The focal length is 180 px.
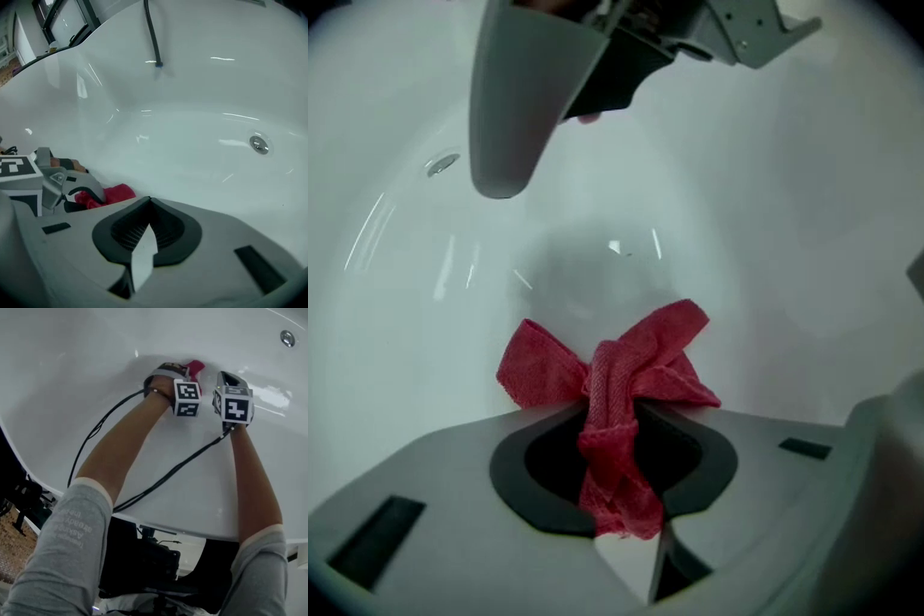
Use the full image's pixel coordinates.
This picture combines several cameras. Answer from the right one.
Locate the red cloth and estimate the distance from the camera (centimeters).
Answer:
(612, 397), 8.9 centimeters

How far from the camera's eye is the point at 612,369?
0.10 metres

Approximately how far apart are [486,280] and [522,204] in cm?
8.4

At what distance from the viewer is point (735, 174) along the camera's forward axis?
0.15 m

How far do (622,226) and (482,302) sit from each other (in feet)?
0.47

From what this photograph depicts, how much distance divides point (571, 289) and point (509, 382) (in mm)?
83

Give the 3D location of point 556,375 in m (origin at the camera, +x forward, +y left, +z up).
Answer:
(0.108, 0.038, -0.043)

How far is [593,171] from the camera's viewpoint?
6.07 inches

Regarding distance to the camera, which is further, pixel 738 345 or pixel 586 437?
pixel 738 345

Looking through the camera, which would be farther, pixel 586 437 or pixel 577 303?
pixel 577 303

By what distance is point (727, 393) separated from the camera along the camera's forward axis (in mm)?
124

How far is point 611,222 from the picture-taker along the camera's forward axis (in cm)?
15.0

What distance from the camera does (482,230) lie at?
5.86 inches

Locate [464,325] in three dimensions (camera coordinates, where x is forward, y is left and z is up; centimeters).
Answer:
(13.4, 13.8, -1.7)

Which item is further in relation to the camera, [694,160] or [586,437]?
[694,160]

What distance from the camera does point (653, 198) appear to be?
5.95 inches

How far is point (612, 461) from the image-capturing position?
7.3cm

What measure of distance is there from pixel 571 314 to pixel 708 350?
111 mm
